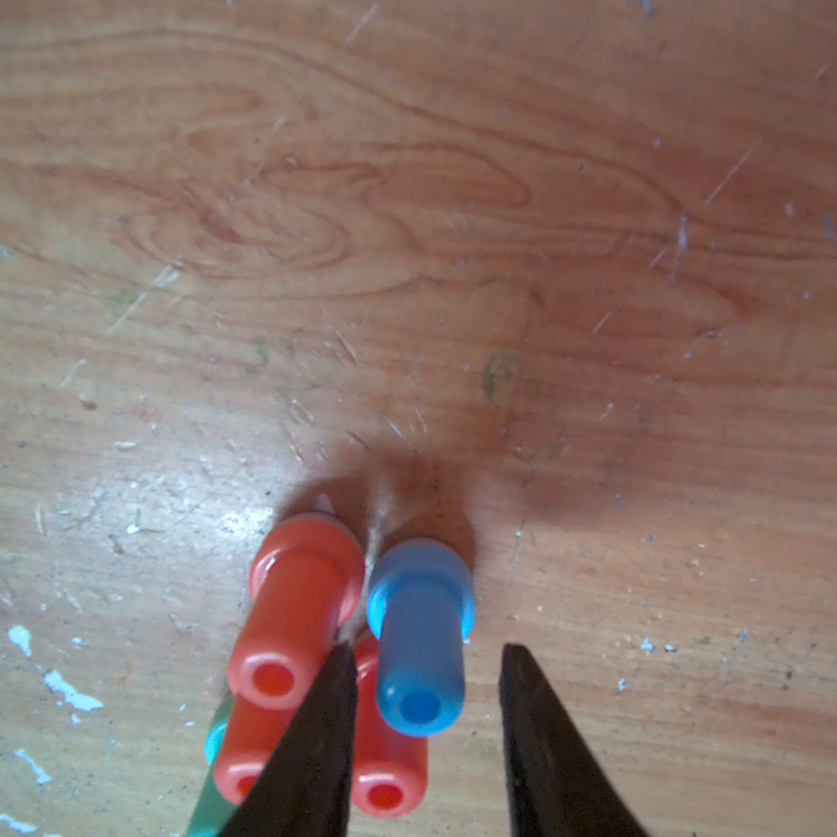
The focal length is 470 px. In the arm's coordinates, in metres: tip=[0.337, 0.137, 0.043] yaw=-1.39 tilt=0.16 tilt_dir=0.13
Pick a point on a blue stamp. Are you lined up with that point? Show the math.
Blue stamp: pixel (417, 637)
Spot straight below the gripper: (434, 676)
Gap right in the picture ≈ -0.004 m
Gap up in the picture ≈ 0.008 m
Picture right, in the arm's axes = (cos(yaw), sin(yaw)) = (cos(-1.39), sin(-1.39)) = (0.180, -0.984)
Picture up, in the arm's axes = (-sin(yaw), cos(yaw)) = (0.984, 0.180)
Move = gap right · picture right + gap up · picture up = -0.004 · (0.180, -0.984) + 0.008 · (0.984, 0.180) = (0.007, 0.005) m
Target = tip + move = (0.337, 0.137) + (0.007, 0.005) = (0.344, 0.142) m
Length of the move = √(0.007² + 0.005²) = 0.009 m
Lined up (within 0.02 m)? 0.009 < 0.02, so yes
